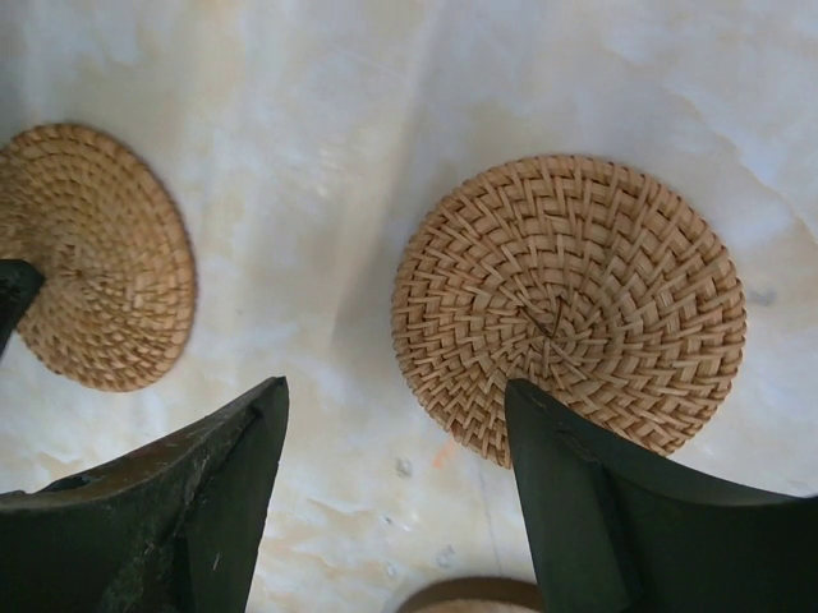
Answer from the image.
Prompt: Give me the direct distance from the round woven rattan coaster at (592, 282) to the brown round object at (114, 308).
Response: 17.6 cm.

